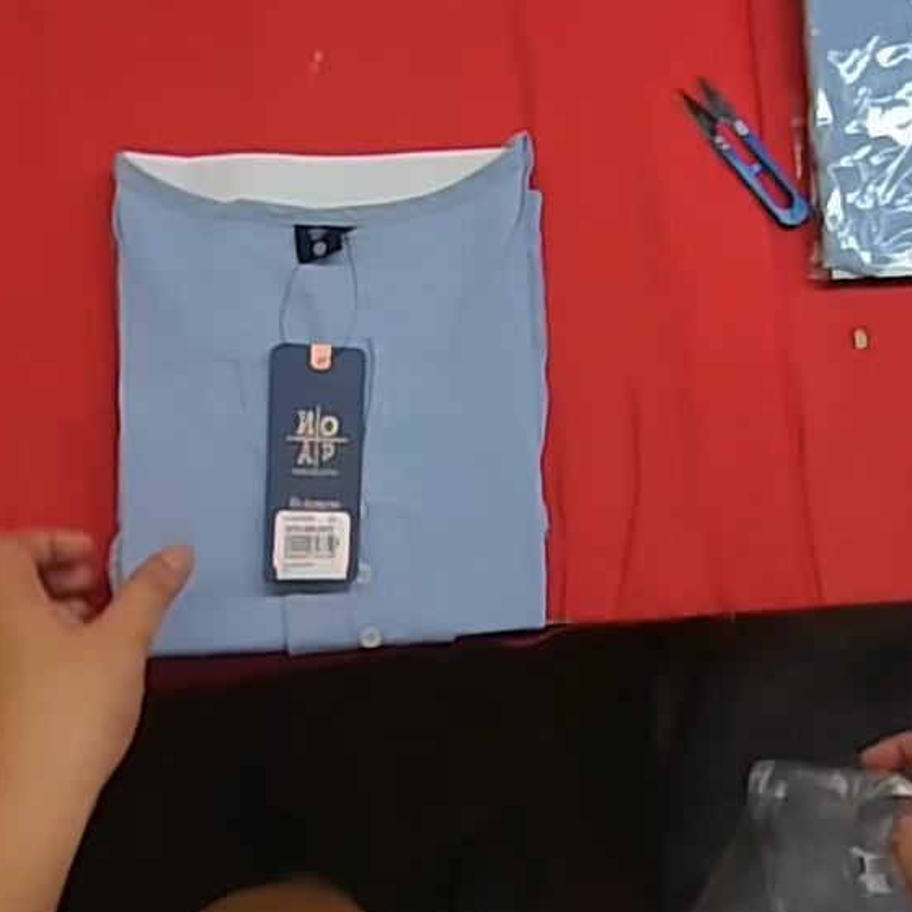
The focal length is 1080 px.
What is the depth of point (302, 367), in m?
0.532
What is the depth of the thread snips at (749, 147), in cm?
63.2
